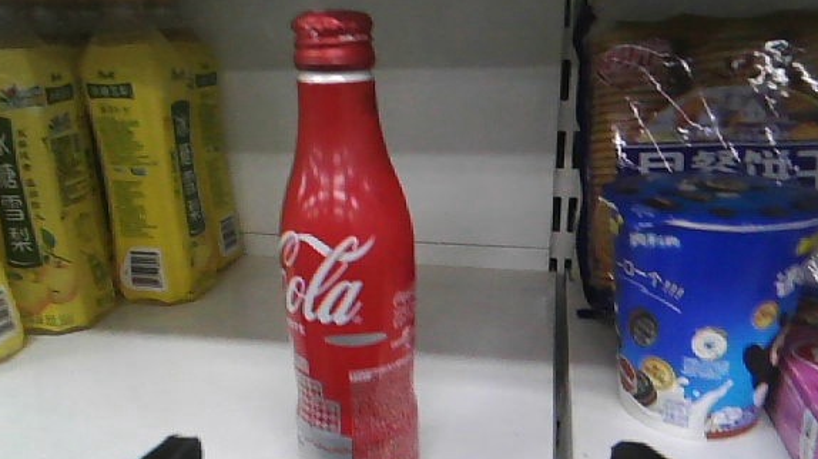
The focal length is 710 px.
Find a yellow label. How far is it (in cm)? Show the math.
Location: (136, 79)
Edges: (128, 36), (175, 301)
Size in the image = √((175 - 128)² + (301 - 36)²) = 269 px
Physical size ≈ 17.6 cm
Depth = focal length × physical size / size in the image = 710 × 17.6 / 269 = 46.5 cm
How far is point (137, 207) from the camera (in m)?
0.48
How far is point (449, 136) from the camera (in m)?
0.55
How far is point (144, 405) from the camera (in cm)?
37.6
